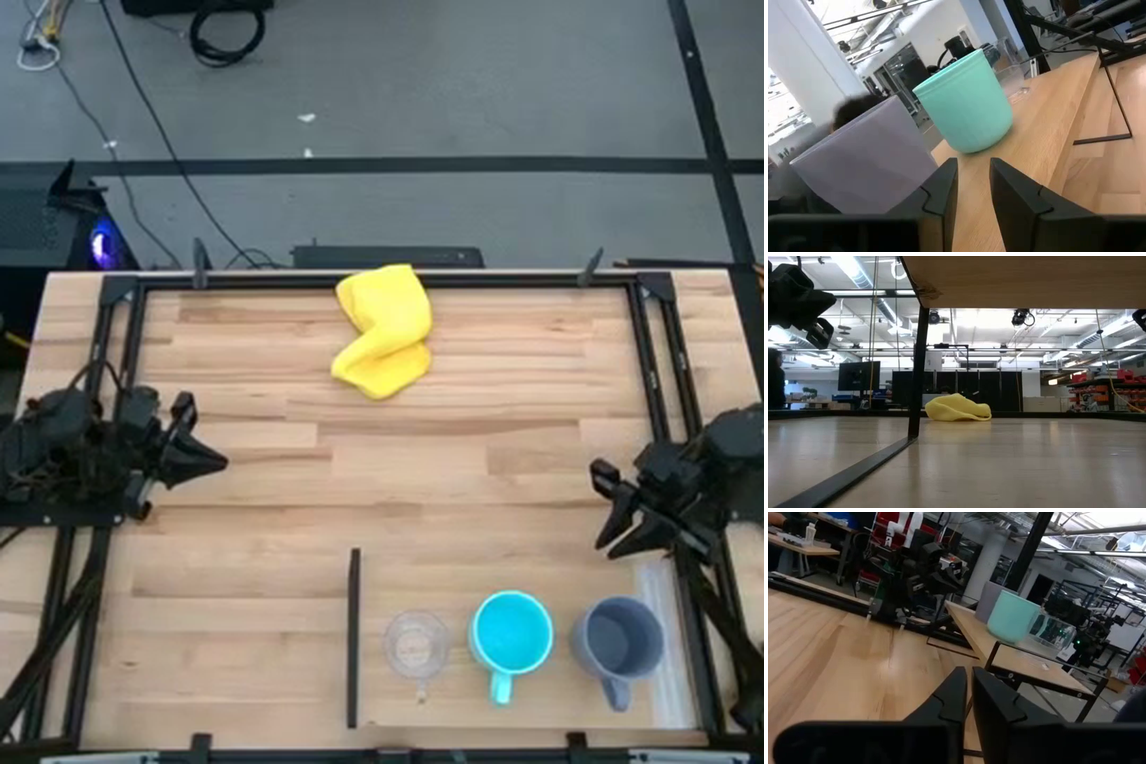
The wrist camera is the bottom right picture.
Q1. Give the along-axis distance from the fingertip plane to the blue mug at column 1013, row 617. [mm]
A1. 353 millimetres.

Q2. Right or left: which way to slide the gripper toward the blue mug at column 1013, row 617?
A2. Right for the blue mug at column 1013, row 617.

